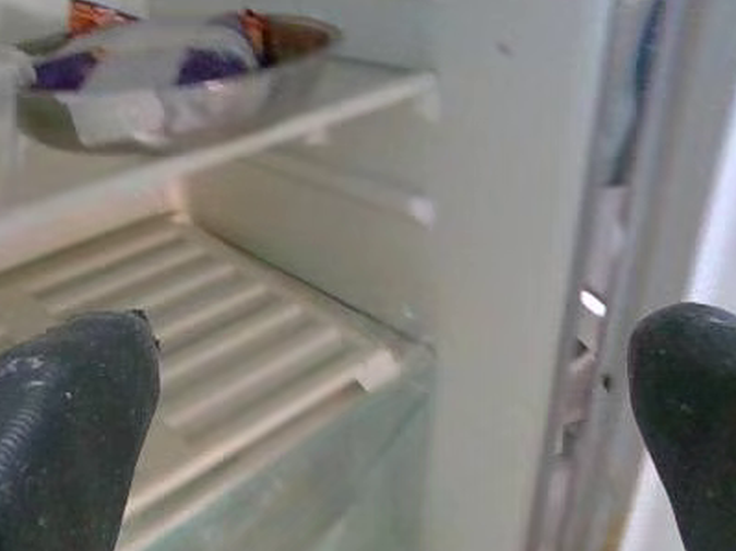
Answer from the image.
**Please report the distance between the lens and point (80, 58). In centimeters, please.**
29.2

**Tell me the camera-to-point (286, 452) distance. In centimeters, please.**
40.2

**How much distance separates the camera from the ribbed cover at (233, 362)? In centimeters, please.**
44.0

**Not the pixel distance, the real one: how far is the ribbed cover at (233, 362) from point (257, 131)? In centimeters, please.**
18.0

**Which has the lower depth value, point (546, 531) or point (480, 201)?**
point (480, 201)

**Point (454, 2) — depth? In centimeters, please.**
37.3

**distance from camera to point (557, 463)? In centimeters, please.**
46.5

